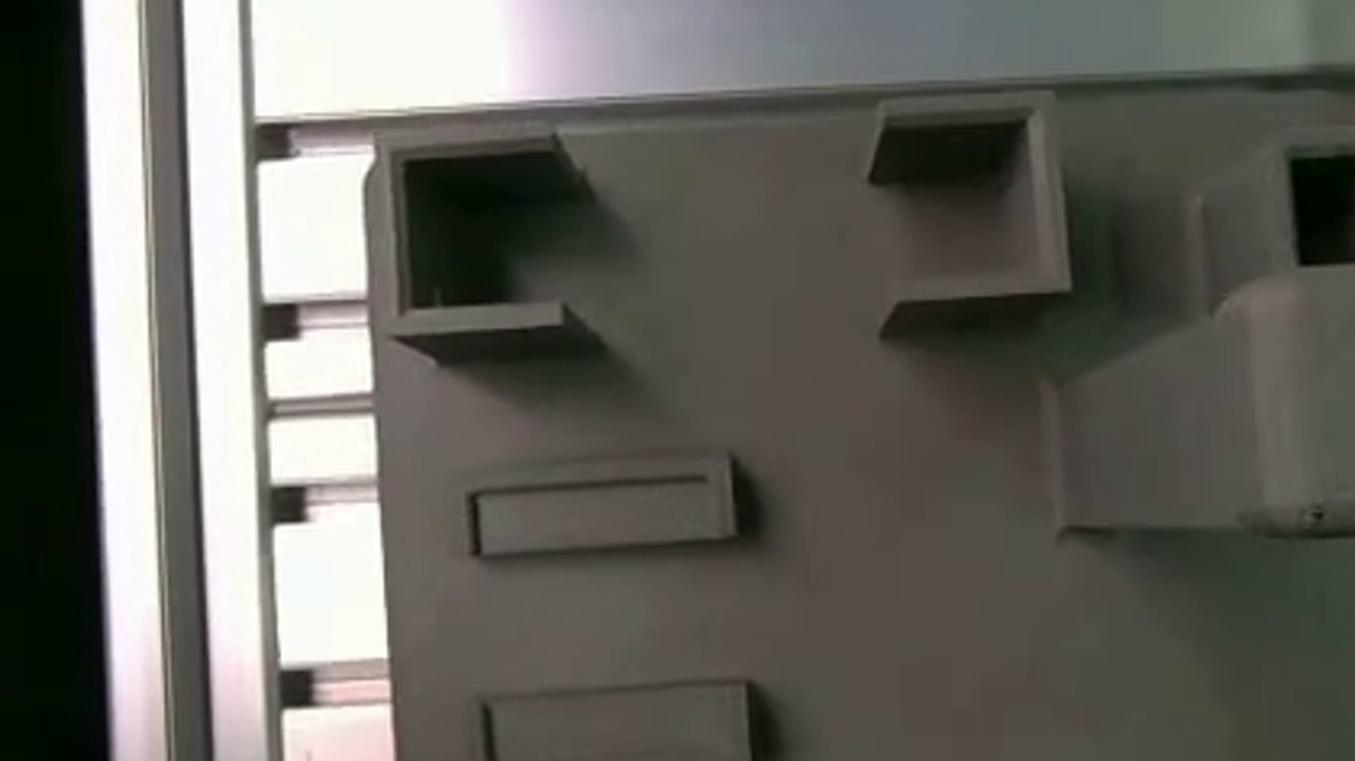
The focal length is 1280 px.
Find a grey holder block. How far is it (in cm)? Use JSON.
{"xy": [1346, 401], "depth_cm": 13.5}
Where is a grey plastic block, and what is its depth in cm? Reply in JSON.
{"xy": [627, 501], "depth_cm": 26.1}
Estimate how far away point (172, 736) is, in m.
0.274
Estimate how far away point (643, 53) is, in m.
0.281
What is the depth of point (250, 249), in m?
0.278
